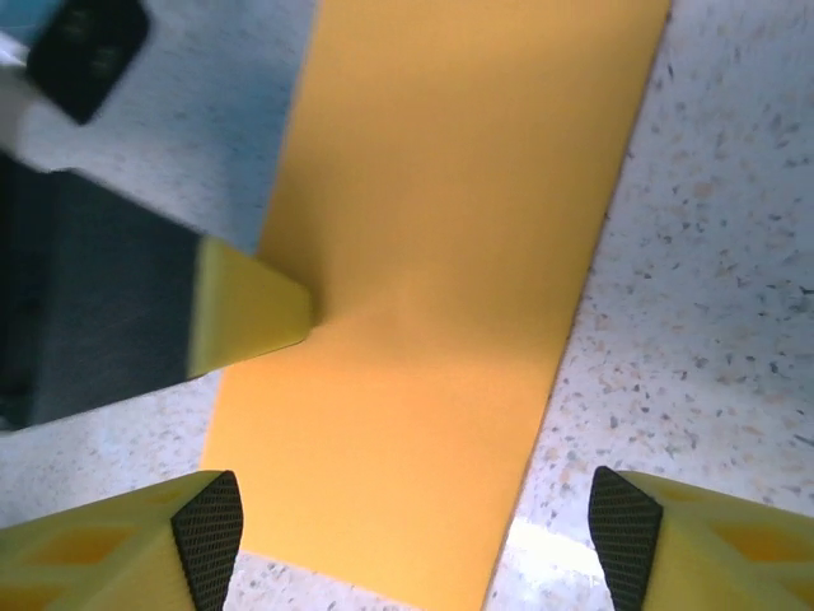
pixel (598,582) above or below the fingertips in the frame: below
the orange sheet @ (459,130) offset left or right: right 1.4 cm
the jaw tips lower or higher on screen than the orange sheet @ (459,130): lower
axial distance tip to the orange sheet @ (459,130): 9.9 cm
